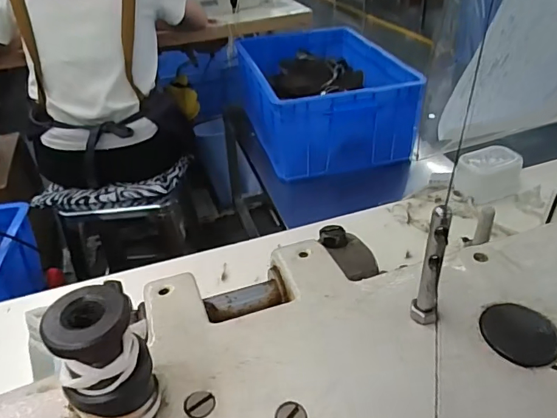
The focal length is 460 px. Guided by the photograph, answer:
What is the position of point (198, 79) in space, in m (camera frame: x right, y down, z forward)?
(-0.316, -0.511, 1.831)

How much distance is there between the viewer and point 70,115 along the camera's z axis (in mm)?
1050

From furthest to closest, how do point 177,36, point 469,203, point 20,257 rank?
point 177,36
point 20,257
point 469,203

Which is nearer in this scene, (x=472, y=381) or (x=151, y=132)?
(x=472, y=381)

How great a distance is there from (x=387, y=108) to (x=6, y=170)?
115.0cm

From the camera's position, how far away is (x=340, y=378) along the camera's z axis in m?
0.123

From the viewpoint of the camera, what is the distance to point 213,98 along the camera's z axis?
6.345ft

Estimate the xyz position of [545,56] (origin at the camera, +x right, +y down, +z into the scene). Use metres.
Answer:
(0.305, -0.175, 0.530)

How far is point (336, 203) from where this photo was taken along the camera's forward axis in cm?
103.4

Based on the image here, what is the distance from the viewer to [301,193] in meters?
1.089

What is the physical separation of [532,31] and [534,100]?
91 mm

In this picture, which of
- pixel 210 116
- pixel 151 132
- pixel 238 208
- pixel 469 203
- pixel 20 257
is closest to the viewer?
pixel 469 203

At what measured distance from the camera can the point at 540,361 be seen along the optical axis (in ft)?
0.413

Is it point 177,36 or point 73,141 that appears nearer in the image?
point 73,141

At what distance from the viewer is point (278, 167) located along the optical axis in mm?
1121

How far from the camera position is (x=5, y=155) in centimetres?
152.0

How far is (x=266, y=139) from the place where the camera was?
1224mm

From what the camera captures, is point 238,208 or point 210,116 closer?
point 238,208

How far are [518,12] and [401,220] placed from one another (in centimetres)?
25.0

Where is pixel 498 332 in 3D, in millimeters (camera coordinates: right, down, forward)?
(64, 36, 134)

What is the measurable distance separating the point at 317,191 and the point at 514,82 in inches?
23.42

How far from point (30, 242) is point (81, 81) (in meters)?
0.370

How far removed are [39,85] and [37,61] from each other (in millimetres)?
52
